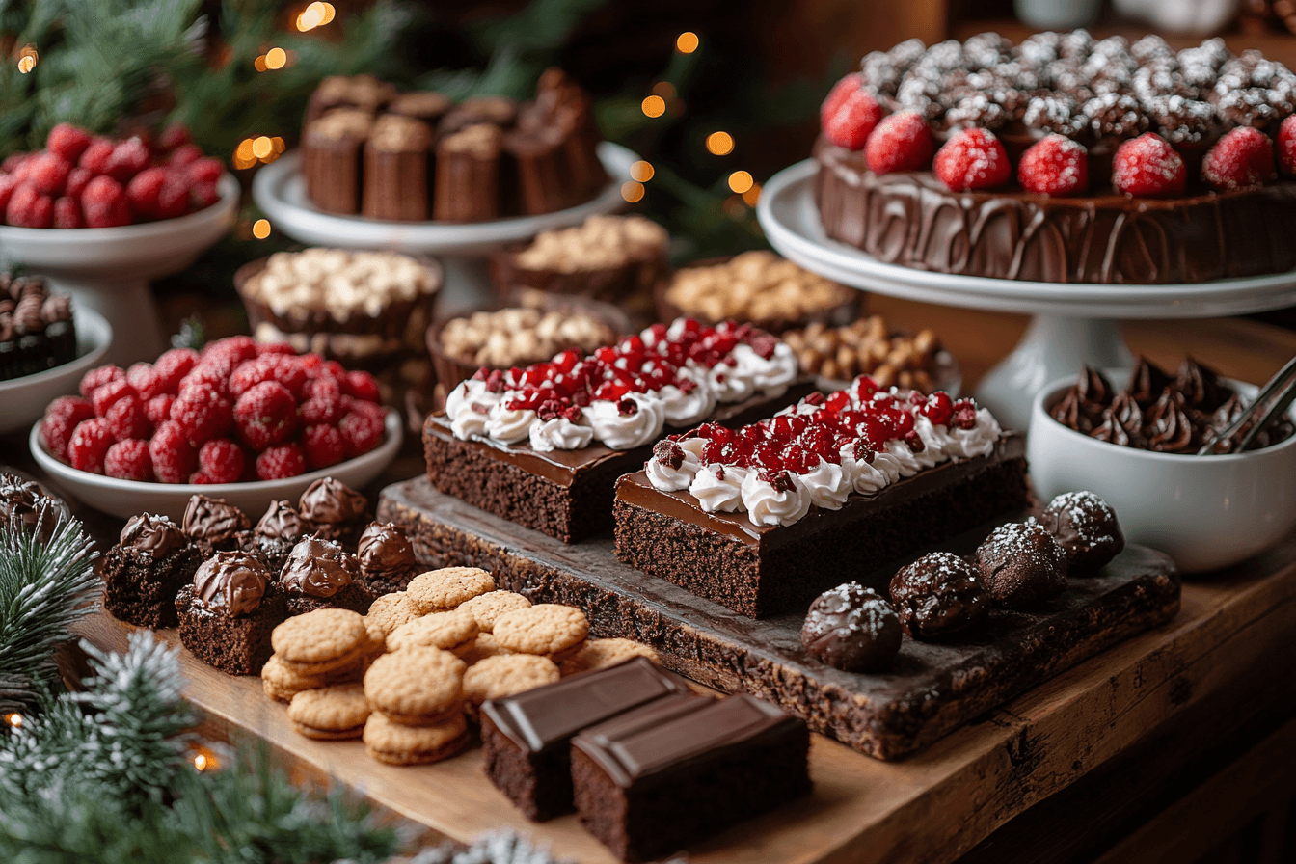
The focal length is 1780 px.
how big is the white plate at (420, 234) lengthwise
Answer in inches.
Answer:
8.7 inches
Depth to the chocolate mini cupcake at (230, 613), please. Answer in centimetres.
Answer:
71.9 centimetres
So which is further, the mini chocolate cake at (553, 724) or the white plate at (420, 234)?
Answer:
The white plate
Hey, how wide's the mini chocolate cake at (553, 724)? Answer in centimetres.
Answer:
4.5 centimetres
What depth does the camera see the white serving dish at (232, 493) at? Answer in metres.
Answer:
0.827 metres
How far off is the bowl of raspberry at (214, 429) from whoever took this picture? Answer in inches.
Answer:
32.7 inches
